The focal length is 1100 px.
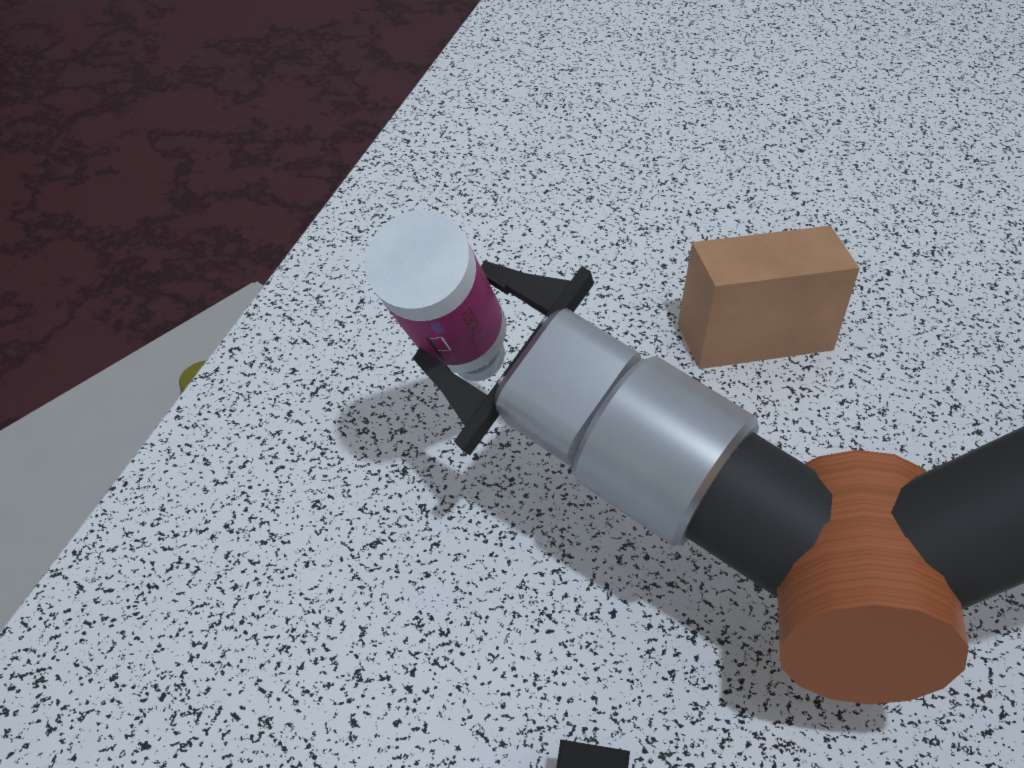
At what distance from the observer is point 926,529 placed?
0.432m

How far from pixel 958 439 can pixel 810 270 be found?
0.416 ft

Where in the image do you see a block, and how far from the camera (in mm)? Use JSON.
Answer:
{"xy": [766, 296], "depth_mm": 627}

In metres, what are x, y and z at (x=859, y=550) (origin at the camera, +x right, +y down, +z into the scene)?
(0.136, 0.065, 0.431)

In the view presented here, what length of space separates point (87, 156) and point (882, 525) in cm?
235.6

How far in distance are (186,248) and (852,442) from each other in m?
1.845

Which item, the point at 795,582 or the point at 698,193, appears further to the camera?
the point at 698,193

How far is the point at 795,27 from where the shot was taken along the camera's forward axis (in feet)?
3.162

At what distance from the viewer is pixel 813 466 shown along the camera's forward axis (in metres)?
0.471

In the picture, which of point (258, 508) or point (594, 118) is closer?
point (258, 508)

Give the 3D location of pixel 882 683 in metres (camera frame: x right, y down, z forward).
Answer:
(0.151, 0.122, 0.448)

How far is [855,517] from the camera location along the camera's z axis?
1.451 feet

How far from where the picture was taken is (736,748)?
1.604 ft

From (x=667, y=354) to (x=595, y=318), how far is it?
53mm

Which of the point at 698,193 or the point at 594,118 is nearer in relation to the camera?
the point at 698,193

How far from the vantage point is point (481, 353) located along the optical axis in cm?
53.5

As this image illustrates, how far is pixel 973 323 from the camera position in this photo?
0.693m

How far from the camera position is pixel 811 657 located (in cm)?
44.2
